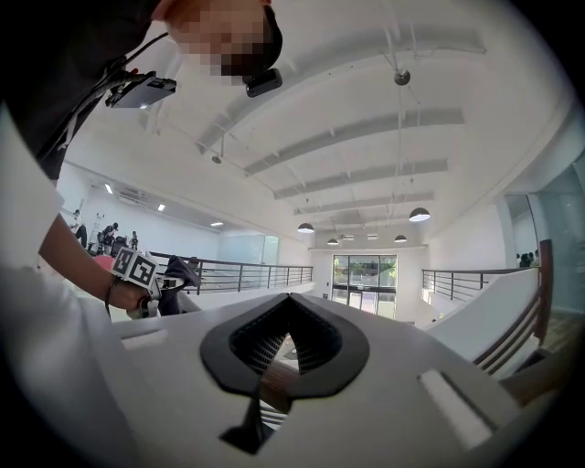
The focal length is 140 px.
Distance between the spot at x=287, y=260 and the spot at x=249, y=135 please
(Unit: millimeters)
roughly 4578 mm

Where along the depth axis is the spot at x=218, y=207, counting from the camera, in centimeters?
roughly 319.9 cm

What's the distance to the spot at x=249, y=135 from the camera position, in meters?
roughly 2.478 m

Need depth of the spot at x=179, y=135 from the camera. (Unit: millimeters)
roughly 2082 mm

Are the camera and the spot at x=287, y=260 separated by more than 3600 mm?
yes

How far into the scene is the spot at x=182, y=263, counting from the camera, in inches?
roughly 12.0 in

